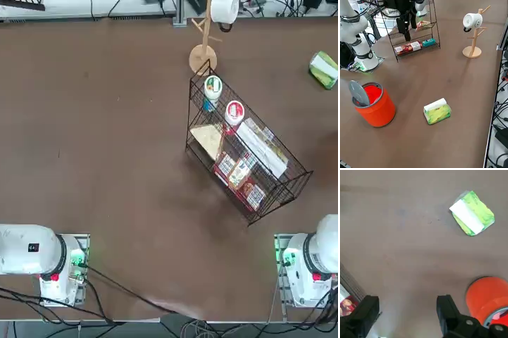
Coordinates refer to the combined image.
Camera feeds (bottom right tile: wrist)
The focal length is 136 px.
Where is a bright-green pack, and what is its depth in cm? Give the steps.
Position in the image: (472, 212)
Edges: (459, 196), (484, 229)
Size in pixels = √((484 - 459)² + (229 - 196)²) = 41 px
Physical size ≈ 14.5 cm
Distance = focal length × physical size / size in pixels = 136 × 14.5 / 41 = 48.1 cm
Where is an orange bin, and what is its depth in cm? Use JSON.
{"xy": [493, 299], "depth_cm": 39.1}
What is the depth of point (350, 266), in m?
0.640
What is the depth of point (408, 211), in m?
0.546
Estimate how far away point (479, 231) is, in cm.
46.1
